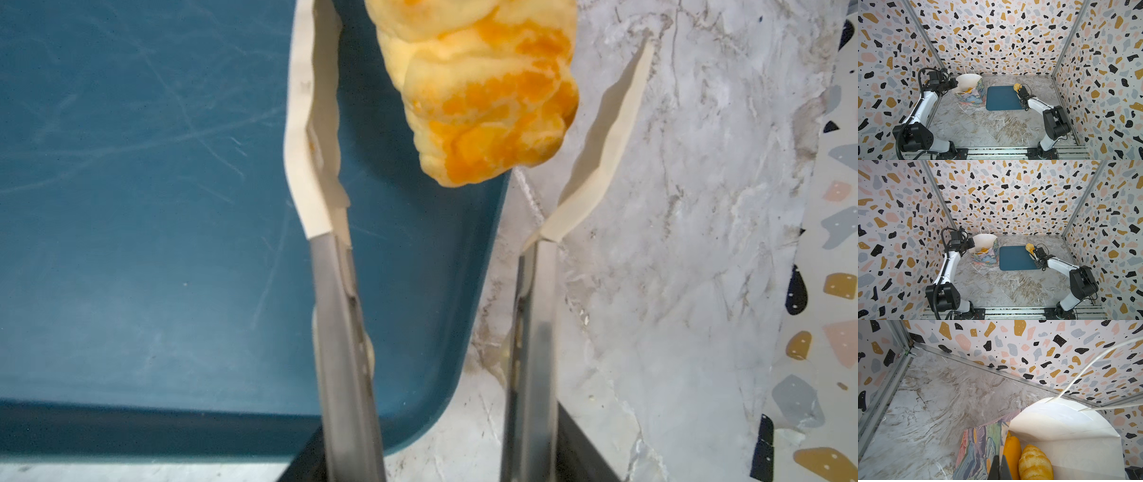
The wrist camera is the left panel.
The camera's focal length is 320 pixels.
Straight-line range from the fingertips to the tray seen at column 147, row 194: 4.5 in.
